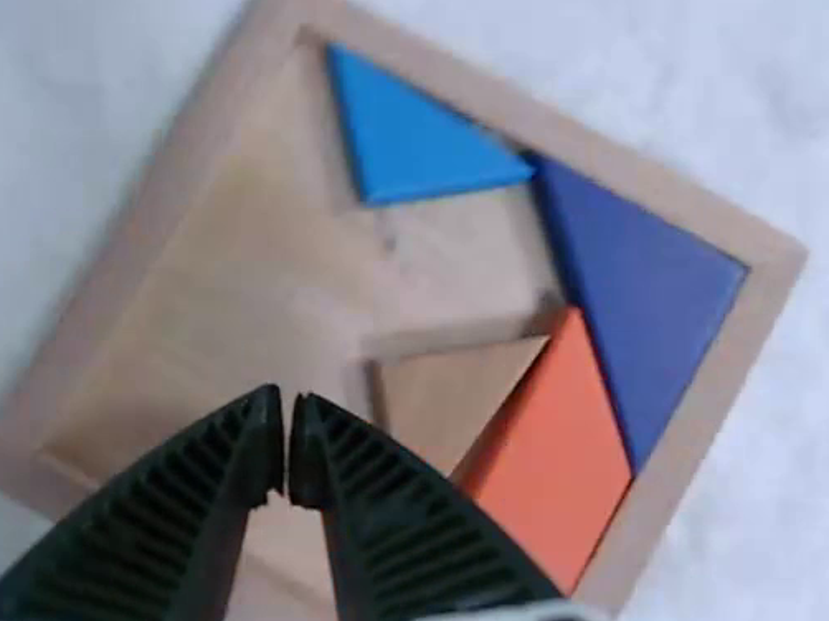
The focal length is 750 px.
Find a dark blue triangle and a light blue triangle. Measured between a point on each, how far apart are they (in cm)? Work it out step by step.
Dark blue triangle: at (643, 304), depth ≈ 15.0 cm
Light blue triangle: at (416, 142), depth ≈ 15.4 cm
Offset across the image ≈ 5.5 cm
Depth offset = 15.4 - 15.0 = 0.4 cm
Straight-line distance = √(offset across the image² + depth offset²) = √(5.5² + 0.4²) = 5.5 cm
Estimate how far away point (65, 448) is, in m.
0.152
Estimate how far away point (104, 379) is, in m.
0.154
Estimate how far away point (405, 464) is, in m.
0.106
